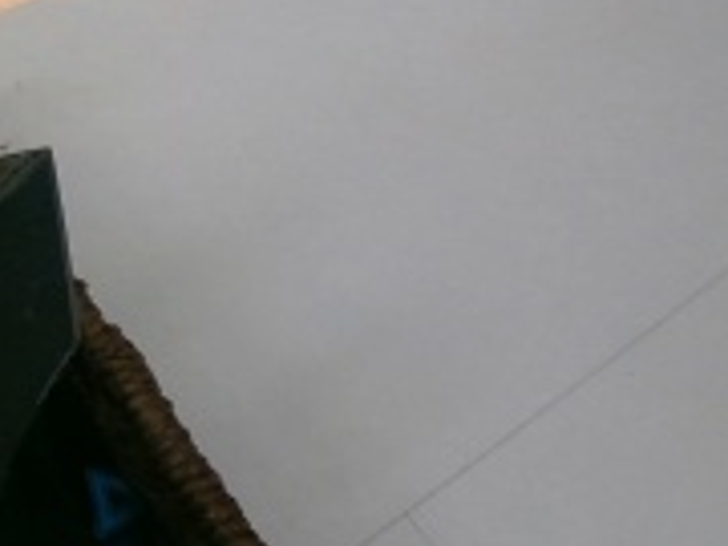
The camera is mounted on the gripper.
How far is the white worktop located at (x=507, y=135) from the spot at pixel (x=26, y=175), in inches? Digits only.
12.0
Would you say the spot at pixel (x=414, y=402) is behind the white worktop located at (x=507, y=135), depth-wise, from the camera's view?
no
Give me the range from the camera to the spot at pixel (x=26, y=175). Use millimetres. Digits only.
86
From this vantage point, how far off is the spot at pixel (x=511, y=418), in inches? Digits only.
11.4
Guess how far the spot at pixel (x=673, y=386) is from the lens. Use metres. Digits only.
0.301
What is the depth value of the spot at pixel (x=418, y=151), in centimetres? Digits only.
36.3
